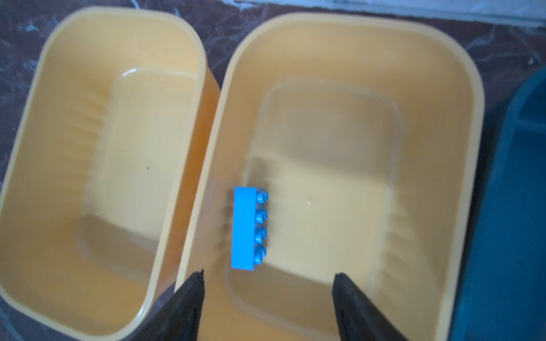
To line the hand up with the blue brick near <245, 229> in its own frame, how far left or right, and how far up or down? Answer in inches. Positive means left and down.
[0.6, 0.9]
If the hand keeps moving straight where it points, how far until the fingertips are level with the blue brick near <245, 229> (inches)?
2.4
